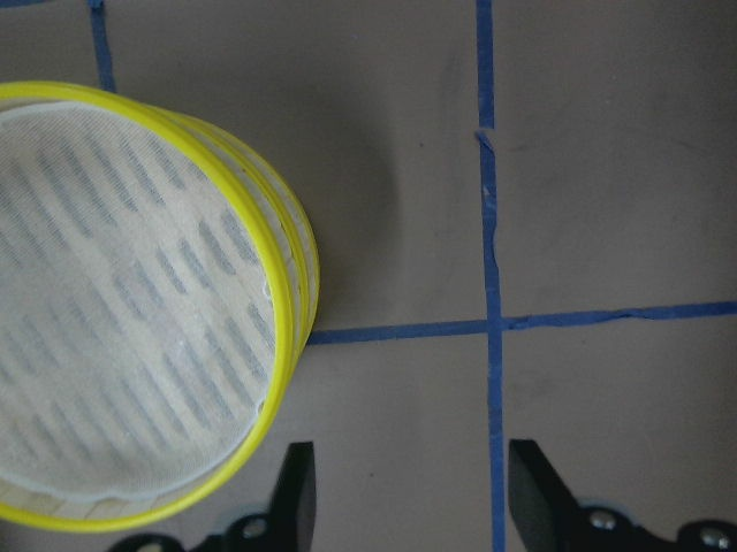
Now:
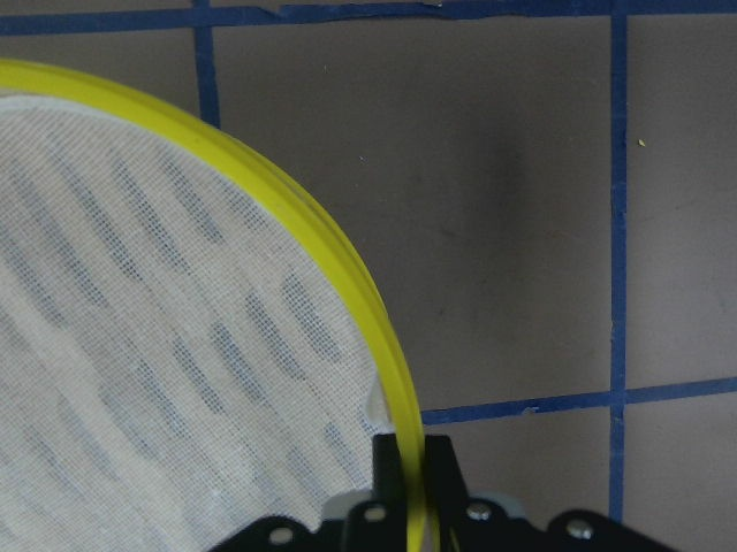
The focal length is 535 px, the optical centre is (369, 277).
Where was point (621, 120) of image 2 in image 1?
out of view
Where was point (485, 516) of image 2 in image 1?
on the gripper
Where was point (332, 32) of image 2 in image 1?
out of view
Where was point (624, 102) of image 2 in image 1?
out of view
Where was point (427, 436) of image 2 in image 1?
on the gripper
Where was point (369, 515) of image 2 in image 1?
on the gripper
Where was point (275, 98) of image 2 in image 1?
out of view
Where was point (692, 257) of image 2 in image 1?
out of view
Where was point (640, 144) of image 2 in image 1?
out of view
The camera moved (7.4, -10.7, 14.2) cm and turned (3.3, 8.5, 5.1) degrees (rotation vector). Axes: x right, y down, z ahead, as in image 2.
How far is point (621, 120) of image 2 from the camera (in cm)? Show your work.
Same point in image 1: out of view, so can't triangulate
Estimated depth ≈ 31.4 cm
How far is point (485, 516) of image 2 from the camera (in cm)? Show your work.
Same point in image 1: it moves with the camera, so can't triangulate
Estimated depth ≈ 11.1 cm
